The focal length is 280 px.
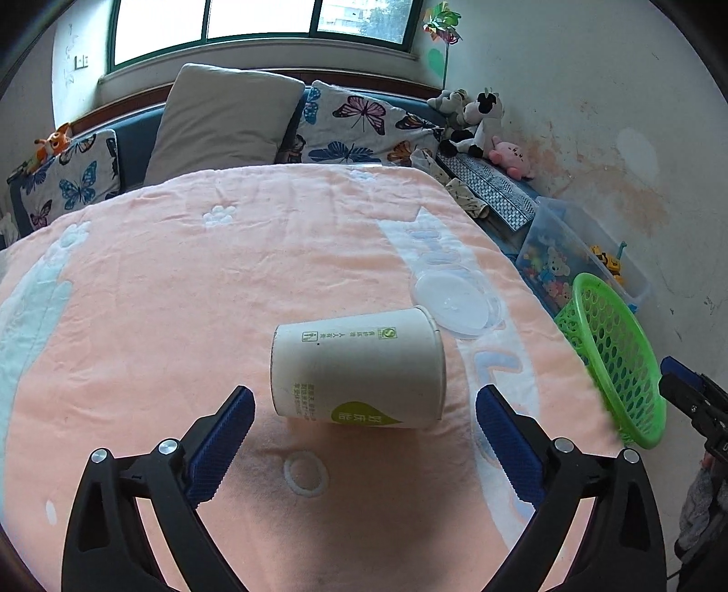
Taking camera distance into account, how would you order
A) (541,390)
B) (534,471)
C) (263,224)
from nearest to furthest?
(534,471)
(541,390)
(263,224)

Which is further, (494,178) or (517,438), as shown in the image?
(494,178)

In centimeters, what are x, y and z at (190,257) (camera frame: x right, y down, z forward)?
(-16.5, -5.0, 22.8)

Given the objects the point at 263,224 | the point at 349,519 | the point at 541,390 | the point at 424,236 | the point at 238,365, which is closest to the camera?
the point at 349,519

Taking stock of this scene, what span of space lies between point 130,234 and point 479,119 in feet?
4.163

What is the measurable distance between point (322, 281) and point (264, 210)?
130 millimetres

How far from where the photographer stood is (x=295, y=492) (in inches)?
5.13

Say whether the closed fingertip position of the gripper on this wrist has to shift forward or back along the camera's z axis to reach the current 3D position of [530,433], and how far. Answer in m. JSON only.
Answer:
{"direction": "back", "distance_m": 0.057}

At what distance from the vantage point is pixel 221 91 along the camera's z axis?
0.648 m

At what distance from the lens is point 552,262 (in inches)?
27.29

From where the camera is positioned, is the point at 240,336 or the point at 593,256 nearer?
the point at 240,336

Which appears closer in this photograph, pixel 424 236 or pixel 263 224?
pixel 263 224

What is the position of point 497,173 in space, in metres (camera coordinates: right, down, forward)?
(0.528, -0.536, 0.917)

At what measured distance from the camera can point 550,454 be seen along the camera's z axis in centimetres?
6.1

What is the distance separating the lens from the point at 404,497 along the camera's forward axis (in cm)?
13.8

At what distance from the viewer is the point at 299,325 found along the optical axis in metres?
0.147

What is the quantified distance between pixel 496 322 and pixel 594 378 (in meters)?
0.132

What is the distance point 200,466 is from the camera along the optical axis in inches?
2.51

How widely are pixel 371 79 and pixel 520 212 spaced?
1012 mm

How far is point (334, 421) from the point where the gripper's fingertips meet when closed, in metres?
0.026

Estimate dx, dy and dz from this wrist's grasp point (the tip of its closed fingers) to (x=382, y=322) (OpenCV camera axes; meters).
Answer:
(0.011, -0.028, 0.013)

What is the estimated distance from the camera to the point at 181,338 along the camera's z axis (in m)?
0.176

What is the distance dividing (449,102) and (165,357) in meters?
1.381

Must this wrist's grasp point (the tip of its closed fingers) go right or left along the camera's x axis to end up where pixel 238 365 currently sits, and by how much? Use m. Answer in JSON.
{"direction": "left", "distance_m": 0.084}

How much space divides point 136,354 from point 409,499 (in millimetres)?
215

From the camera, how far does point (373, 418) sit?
131mm

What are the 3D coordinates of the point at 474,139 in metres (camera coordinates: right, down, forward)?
(0.469, -0.714, 0.948)
